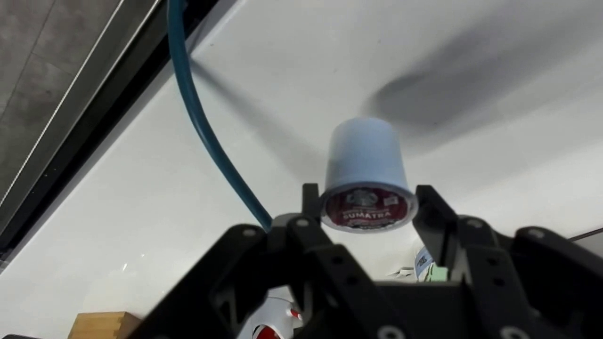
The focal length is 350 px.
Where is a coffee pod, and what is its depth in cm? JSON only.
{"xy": [366, 155], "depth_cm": 16.4}
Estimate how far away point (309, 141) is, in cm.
25.3
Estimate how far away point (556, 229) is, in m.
0.341
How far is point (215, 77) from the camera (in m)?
0.212
